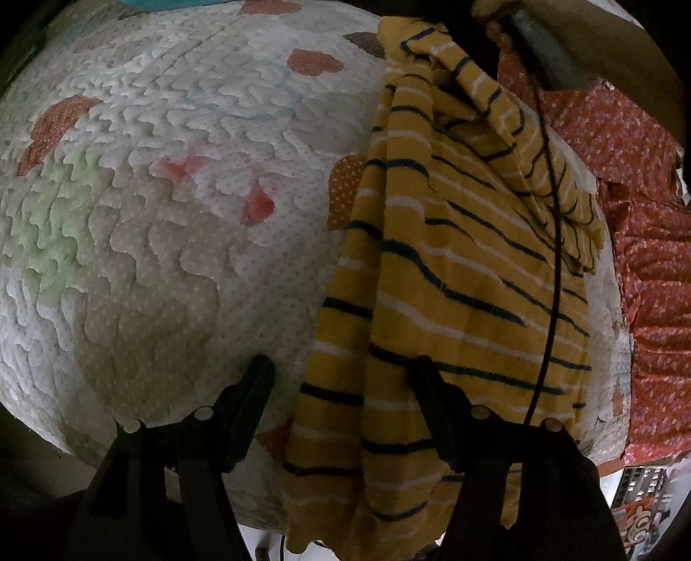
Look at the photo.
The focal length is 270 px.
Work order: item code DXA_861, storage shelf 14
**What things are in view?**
Striped cloth, quilted cover, red patterned fabric, black gripper fingers, dark cable

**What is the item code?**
DXA_861

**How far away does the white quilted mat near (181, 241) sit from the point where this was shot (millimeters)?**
Approximately 111 millimetres

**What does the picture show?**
A yellow striped garment lies on a pale quilted cover with colourful patches, with black gripper fingers in front and red patterned fabric to the right.

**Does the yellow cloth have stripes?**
Yes, it has dark and pale stripes.

